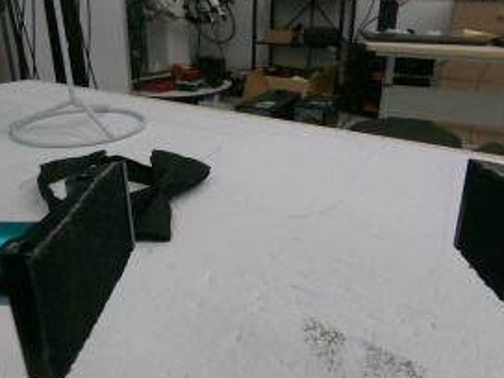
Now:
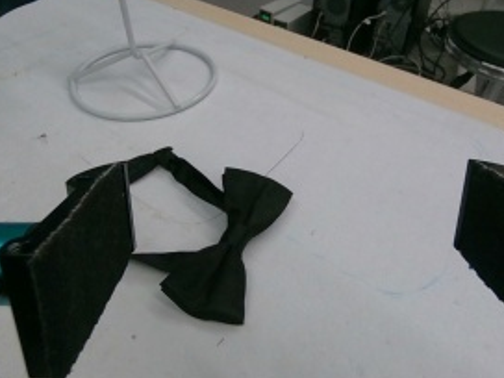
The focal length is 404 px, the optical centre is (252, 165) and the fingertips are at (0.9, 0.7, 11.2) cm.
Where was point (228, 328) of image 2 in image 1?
[158, 244]
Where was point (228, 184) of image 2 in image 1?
[155, 160]
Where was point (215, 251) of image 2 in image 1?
[146, 191]
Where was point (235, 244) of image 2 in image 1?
[161, 188]
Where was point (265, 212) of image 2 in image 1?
[187, 175]
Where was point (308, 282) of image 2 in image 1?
[227, 216]
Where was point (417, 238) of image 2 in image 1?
[316, 189]
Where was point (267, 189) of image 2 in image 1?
[188, 163]
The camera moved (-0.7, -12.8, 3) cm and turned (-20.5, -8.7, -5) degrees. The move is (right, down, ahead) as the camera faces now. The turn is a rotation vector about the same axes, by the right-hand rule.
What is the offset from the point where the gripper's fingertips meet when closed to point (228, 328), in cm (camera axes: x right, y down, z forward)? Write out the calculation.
In image 1: (158, 244)
Lens distortion: small
With the camera's turn undone = (158, 244) rotated by (20.5, 8.7, 5) degrees = (222, 92)
Disparity in y = 92 - 328 = -236 px
Pixels from centre = 92 - 165 = -73 px
Depth = (focal length * move down - pixels from centre * move ahead) / disparity = (404 * (-12.8) - (-73) * 3) / (-236) = (-5171.2 - (-219)) / (-236) = -4952.2 / (-236) = 21.0 cm
Right of the camera = (x - centre x) * depth / focal length = (228 - 252) * 21.0 / 404 = -1.2 cm
Down from the camera = (y - centre y) * depth / focal length = (328 - 165) * 21.0 / 404 = 8.5 cm
Offset = (right, down, depth) - fingertips = (-1.2, 8.5, 21.0) - (0.9, 0.7, 11.2) = (-2.1, 7.8, 9.8) cm
Between the fingers? no
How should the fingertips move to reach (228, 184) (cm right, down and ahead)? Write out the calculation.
In image 1: (155, 160)
Lens distortion: small
With the camera's turn undone = (155, 160) rotated by (20.5, 8.7, 5) degrees = (221, 4)
Disparity in y = 4 - 184 = -180 px
Pixels from centre = 4 - 165 = -161 px
Depth = (focal length * move down - pixels from centre * move ahead) / disparity = (404 * (-12.8) - (-161) * 3) / (-180) = (-5171.2 - (-483)) / (-180) = -4688.2 / (-180) = 26.0 cm
Right of the camera = (x - centre x) * depth / focal length = (228 - 252) * 26.0 / 404 = -1.5 cm
Down from the camera = (y - centre y) * depth / focal length = (184 - 165) * 26.0 / 404 = 1.2 cm
Offset = (right, down, depth) - fingertips = (-1.5, 1.2, 26.0) - (0.9, 0.7, 11.2) = (-2.4, 0.5, 14.8) cm
Between the fingers? no
